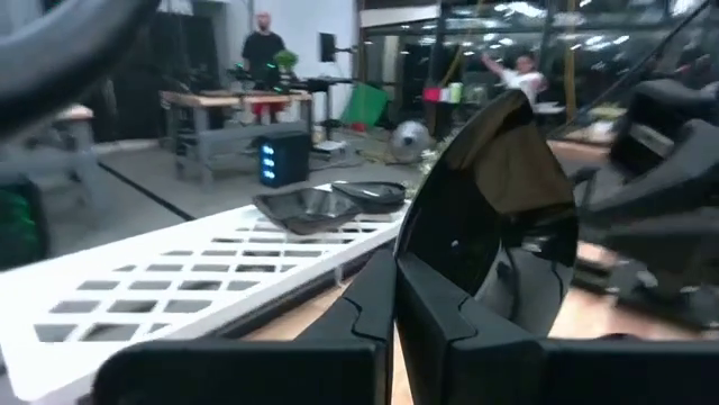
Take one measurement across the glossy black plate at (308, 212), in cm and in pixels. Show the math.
Real size ≈ 8.3 cm
Edges: (267, 217), (355, 205)
Apparent size = √((355 − 267)² + (217 − 205)²) = 89 px
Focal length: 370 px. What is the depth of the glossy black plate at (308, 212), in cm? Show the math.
Distance from the camera = focal length × real size ÷ apparent size = 370 × 8.3 ÷ 89 = 34.5 cm
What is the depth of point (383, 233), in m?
0.347
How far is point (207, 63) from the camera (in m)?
3.535
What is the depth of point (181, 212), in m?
2.676
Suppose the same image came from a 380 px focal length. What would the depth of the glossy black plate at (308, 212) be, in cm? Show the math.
Distance from the camera = focal length × real size ÷ apparent size = 380 × 8.3 ÷ 89 = 35.4 cm
